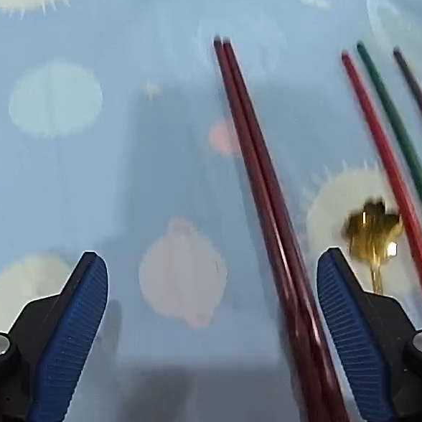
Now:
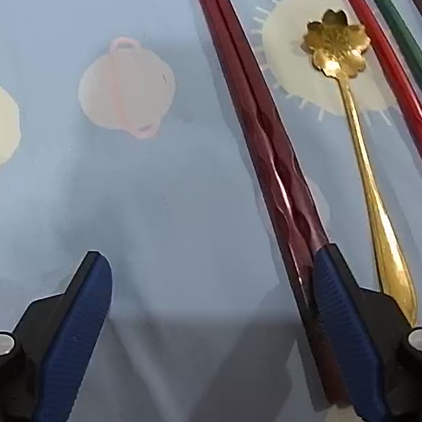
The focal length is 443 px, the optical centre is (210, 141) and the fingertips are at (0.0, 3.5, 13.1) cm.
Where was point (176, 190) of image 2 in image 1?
[225, 372]
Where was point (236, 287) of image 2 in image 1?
out of view
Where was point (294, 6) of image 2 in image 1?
[337, 190]
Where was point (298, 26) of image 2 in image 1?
[340, 212]
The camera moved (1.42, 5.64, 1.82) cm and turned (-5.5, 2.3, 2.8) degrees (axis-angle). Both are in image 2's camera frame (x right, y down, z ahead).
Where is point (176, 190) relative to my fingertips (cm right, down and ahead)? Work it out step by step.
Same point in image 1: (225, 372)
Lens distortion: too large to triangulate
Estimated depth ≈ 14.0 cm
Right of the camera = (x - centre x) × depth / focal length = (176 - 210) × 14.0 / 443 = -1.1 cm
Down from the camera = (y - centre y) × depth / focal length = (190 - 141) × 14.0 / 443 = 1.5 cm
From the fingertips = (right, down, depth) - fingertips = (-1.1, 1.5, 14.0) - (0.0, 3.5, 13.1) = (-1.1, -2.0, 0.9) cm
Between the fingers? maybe
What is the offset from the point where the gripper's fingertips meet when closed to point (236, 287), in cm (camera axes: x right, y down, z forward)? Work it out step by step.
Same point in image 1: out of view, so can't triangulate
Estimated depth ≈ 12.6 cm
Right of the camera ≈ 0.8 cm
Down from the camera ≈ 4.3 cm
From the fingertips = (right, down, depth) - fingertips = (0.8, 4.3, 12.6) - (0.0, 3.5, 13.1) = (0.8, 0.8, -0.5) cm
Between the fingers? yes
